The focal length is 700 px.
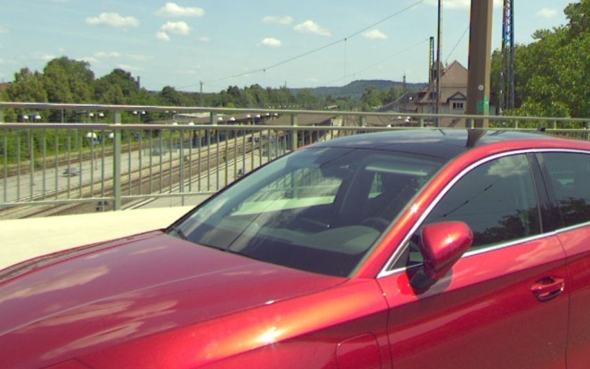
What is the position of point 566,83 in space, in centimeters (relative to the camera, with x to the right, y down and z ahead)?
(1044, -373, 2568)

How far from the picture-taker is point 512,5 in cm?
3839

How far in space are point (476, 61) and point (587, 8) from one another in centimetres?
6202

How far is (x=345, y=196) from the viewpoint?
419cm

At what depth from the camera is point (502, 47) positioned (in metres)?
38.7

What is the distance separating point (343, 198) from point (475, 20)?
31.9 ft

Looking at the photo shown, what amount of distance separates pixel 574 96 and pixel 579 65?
2.05 meters

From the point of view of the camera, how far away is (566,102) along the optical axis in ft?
82.8

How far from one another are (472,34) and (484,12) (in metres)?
0.45

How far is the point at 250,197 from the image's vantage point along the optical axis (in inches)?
143

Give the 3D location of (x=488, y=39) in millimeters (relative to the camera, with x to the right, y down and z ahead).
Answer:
(3724, -2660, 12886)

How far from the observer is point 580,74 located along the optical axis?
1001 inches

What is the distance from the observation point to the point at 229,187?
3.68m

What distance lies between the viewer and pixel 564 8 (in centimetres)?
7136

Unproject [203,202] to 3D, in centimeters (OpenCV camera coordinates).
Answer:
(-46, 8, 369)

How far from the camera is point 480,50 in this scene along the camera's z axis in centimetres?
1286
